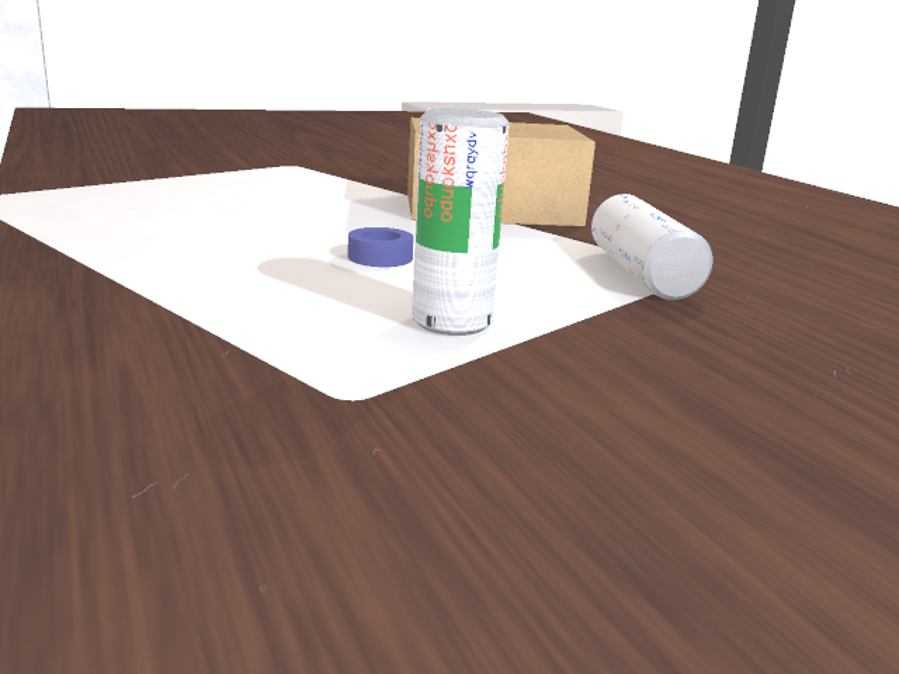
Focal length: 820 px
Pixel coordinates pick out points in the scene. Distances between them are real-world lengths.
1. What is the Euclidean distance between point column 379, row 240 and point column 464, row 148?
about 19.0 cm
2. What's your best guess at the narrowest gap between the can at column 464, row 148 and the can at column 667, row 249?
about 12.9 cm
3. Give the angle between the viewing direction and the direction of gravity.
about 69 deg
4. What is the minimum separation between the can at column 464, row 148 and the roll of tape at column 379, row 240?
about 10.2 cm
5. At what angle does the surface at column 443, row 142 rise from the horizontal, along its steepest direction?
about 90 deg
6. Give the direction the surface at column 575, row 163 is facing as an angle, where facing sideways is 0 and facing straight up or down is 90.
about 0 deg
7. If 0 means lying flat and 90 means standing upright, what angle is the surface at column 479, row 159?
about 90 deg
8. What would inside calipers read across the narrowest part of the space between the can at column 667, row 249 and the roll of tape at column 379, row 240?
about 15.8 cm
